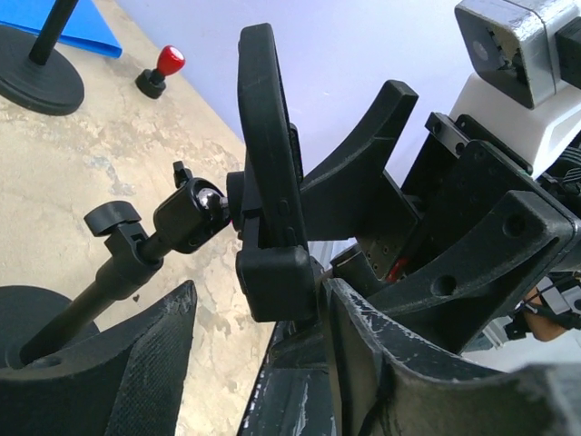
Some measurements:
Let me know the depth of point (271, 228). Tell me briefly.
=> Point (271, 228) has a depth from the camera of 4.9 inches.
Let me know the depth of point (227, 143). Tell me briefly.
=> Point (227, 143) has a depth from the camera of 27.5 inches.
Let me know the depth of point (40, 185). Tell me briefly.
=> Point (40, 185) has a depth from the camera of 13.8 inches.
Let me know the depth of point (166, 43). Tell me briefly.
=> Point (166, 43) has a depth from the camera of 29.6 inches.
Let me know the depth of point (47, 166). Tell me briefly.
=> Point (47, 166) has a depth from the camera of 14.5 inches.
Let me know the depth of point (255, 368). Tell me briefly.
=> Point (255, 368) has a depth from the camera of 16.8 inches.
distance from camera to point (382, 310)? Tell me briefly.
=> Point (382, 310) lies at roughly 6.1 inches from the camera.
